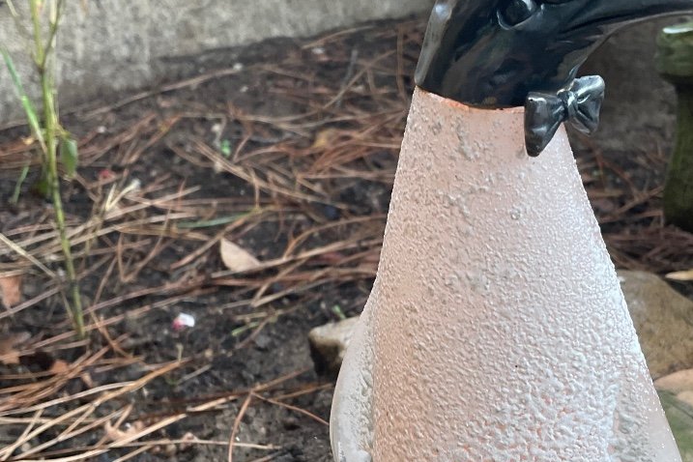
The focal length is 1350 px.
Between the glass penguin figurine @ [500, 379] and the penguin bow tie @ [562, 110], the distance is 8.7 centimeters.
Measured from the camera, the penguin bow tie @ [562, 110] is 41.7 centimeters away.
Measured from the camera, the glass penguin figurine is 43.2 centimeters away.
